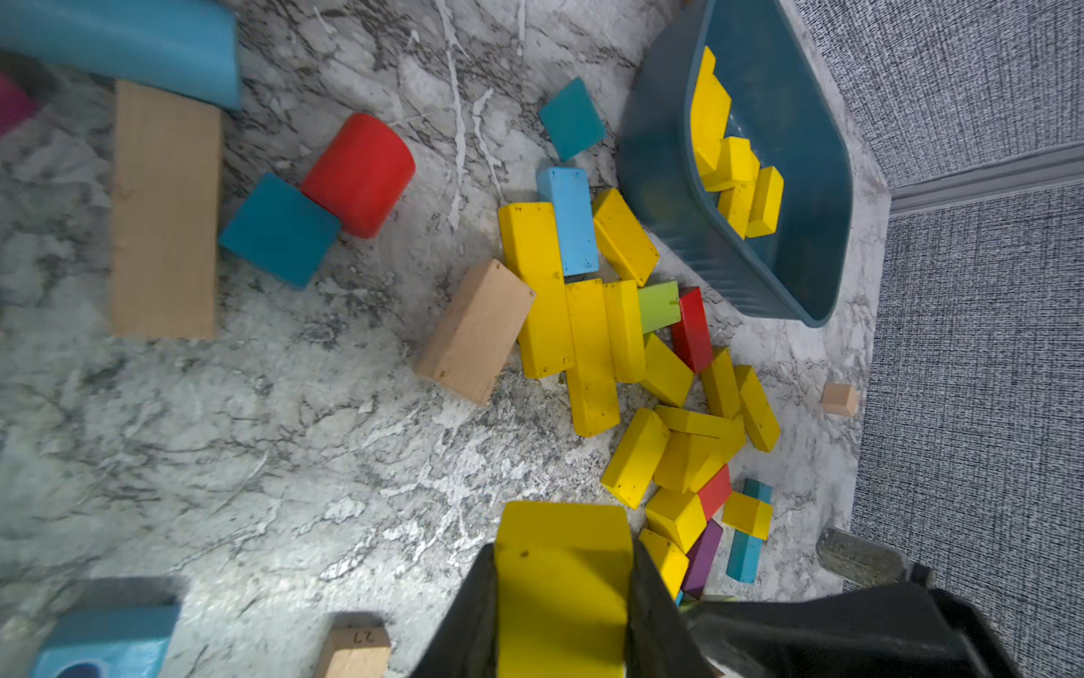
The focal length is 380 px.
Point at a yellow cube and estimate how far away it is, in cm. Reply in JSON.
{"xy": [675, 512], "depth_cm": 27.0}
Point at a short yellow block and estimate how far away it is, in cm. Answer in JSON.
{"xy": [626, 478], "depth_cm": 25.3}
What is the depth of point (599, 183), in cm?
24.8
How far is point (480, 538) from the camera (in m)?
0.206
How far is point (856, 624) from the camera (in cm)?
11.9
